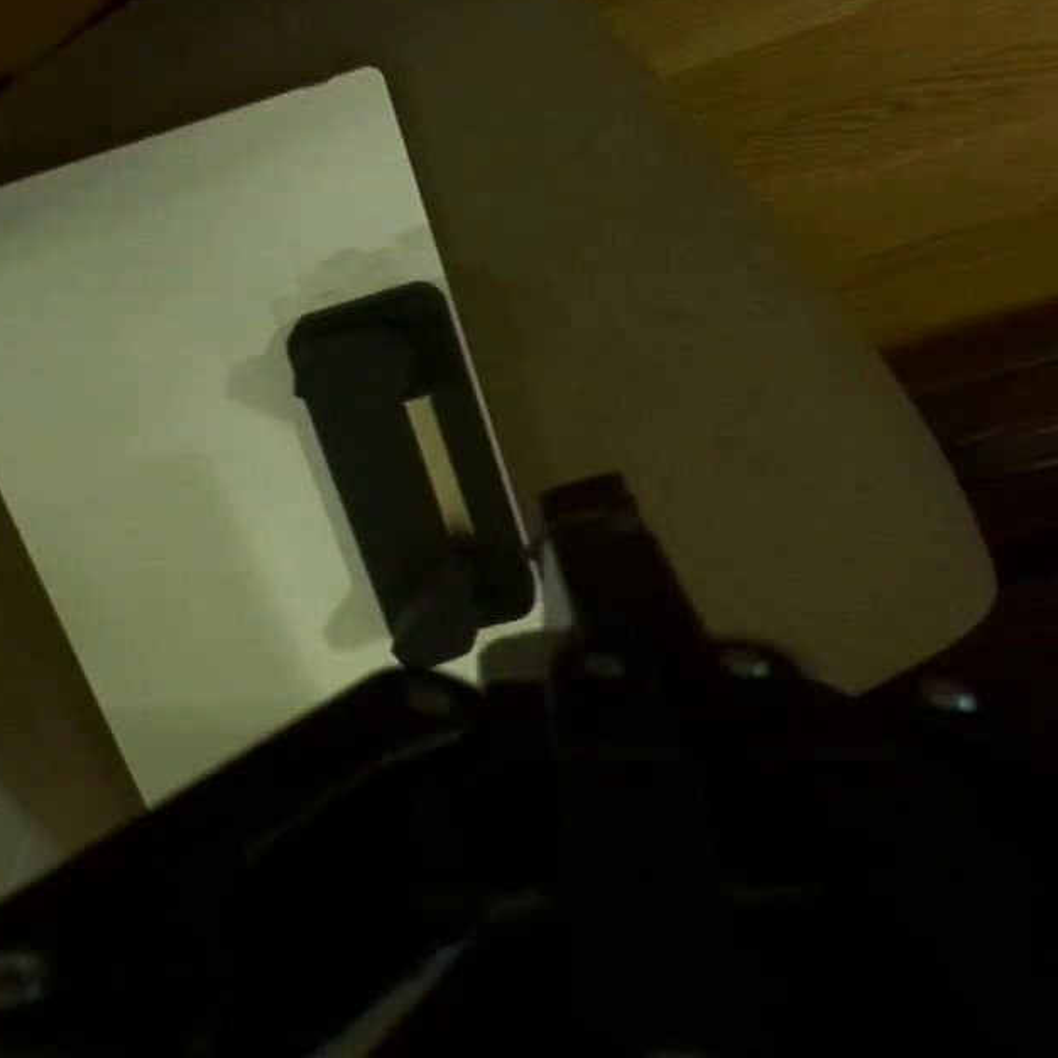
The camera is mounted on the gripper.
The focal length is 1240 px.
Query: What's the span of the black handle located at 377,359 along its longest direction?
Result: Approximately 5.2 inches
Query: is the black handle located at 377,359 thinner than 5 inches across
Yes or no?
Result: Yes
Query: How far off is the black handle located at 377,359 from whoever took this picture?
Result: Approximately 17.2 inches
